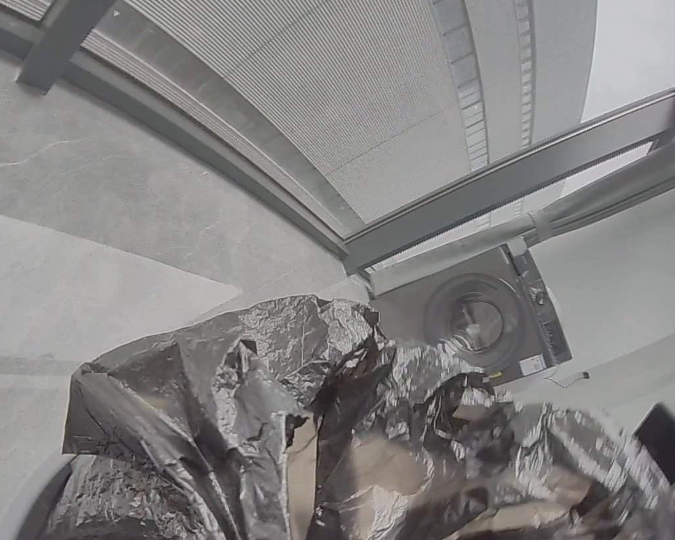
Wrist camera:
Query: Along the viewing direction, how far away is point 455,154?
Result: ~51.7 in.
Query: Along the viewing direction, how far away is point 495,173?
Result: ~54.0 in.
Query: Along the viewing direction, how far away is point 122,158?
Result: ~21.7 in.
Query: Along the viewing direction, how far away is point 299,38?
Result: ~28.5 in.
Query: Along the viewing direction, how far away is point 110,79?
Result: ~22.0 in.
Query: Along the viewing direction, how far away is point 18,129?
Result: ~14.3 in.
